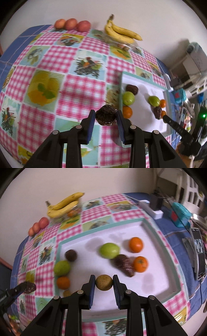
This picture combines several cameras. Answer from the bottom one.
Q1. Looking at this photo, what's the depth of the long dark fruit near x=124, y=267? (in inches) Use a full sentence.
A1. The depth of the long dark fruit near x=124, y=267 is 6.3 inches.

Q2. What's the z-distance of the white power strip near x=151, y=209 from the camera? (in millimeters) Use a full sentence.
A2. In this image, the depth of the white power strip near x=151, y=209 is roughly 227 millimeters.

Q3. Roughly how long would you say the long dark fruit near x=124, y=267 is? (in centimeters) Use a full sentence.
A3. From one end to the other, the long dark fruit near x=124, y=267 is roughly 5.5 centimeters.

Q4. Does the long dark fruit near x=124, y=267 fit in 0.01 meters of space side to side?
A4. Nope

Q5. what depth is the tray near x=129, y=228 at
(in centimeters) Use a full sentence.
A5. The z-distance from the camera to the tray near x=129, y=228 is 23.3 centimeters.

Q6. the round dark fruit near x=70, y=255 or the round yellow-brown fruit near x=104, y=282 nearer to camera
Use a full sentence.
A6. Of the round dark fruit near x=70, y=255 and the round yellow-brown fruit near x=104, y=282, the camera is closer to the round yellow-brown fruit.

